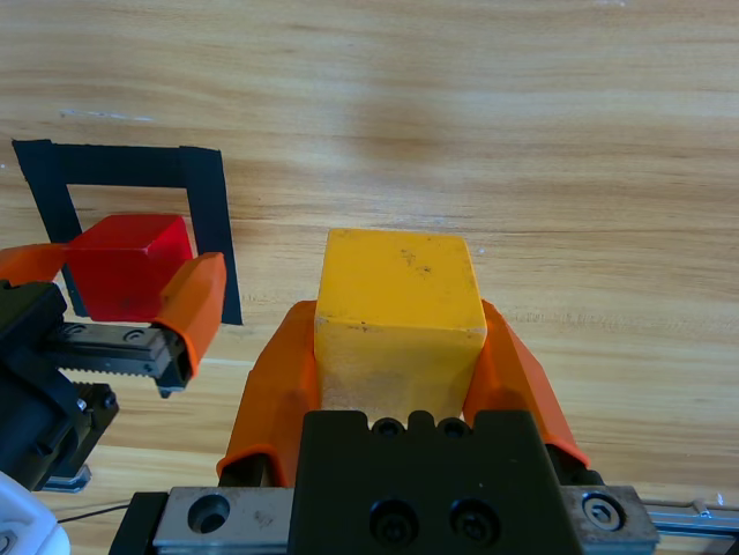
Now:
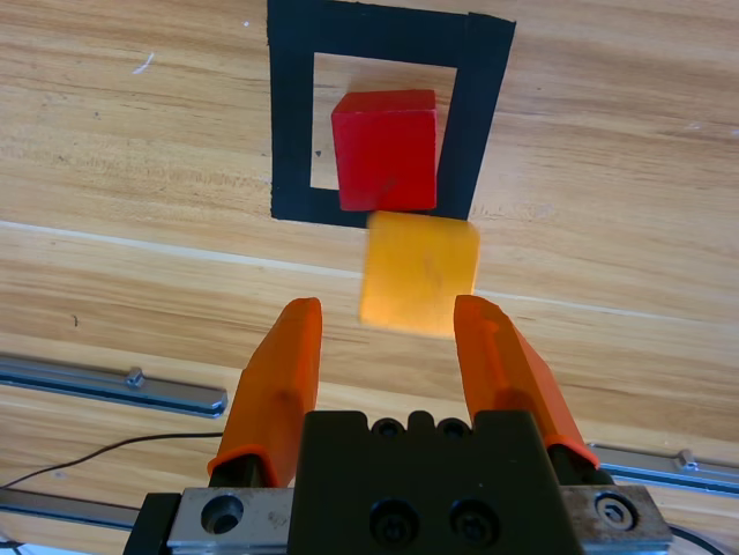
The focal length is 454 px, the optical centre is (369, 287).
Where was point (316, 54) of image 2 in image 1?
[68, 185]
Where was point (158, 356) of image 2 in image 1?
hidden
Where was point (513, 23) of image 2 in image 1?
[218, 151]
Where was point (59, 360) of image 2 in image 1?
out of view
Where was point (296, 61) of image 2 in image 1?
[53, 192]
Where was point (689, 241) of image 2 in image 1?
hidden
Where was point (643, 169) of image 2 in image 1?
hidden
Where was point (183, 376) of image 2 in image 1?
hidden
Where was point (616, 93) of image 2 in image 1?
[323, 197]
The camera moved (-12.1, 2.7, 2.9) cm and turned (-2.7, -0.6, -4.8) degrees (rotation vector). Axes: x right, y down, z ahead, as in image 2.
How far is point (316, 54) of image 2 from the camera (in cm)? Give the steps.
In image 1: (68, 185)
Lens distortion: small
Without the rotation = (68, 185) rotated by (2.7, 0.6, 4.8) degrees = (81, 138)
Parallax in x = 81 - 316 = -235 px
Pixels from centre = 81 - 369 = -288 px
Depth = (focal length * move right - pixels from centre * move ahead) / parallax = (454 * (-12.1) - (-288) * 2.9) / (-235) = (-5493.4 - (-835.2)) / (-235) = -4658.2 / (-235) = 19.8 cm
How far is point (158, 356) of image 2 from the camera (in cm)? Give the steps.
In image 1: hidden, so can't triangulate
Depth ≈ 31.3 cm
